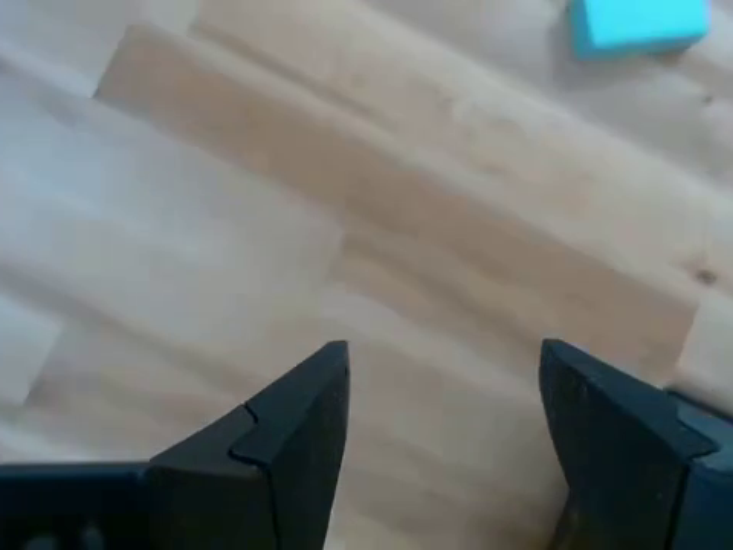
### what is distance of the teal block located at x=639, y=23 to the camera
21.8 cm

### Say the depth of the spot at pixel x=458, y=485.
21.8 cm

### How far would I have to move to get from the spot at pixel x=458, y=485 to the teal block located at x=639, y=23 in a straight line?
22.6 cm

